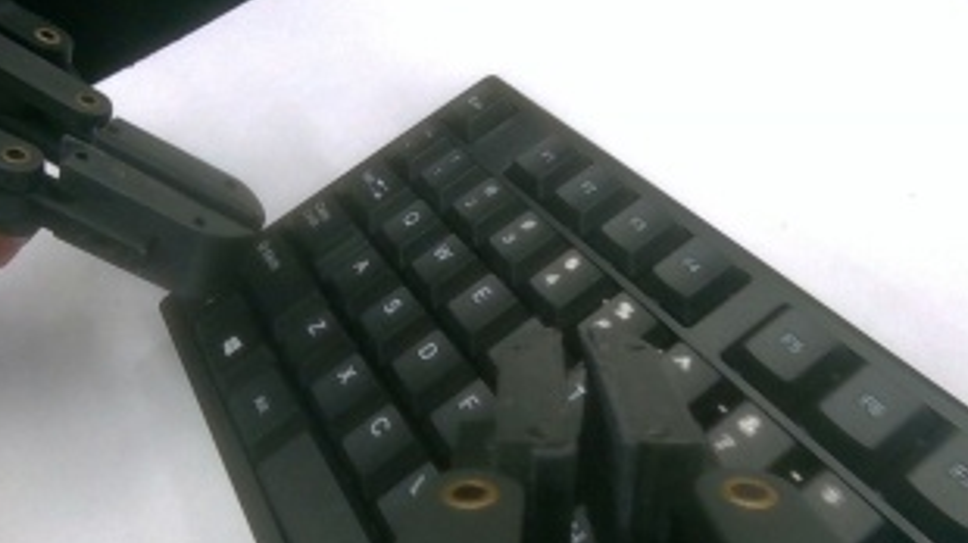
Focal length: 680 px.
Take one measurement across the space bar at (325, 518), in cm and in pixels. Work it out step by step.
Physical size ~ 1.6 cm
Edge pixels: (286, 538), (350, 506)
Apparent size = sqrt((350 - 286)**2 + (538 - 506)**2) = 72 px
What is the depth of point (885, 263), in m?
0.168
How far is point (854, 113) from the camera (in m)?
0.199
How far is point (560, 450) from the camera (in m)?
0.072
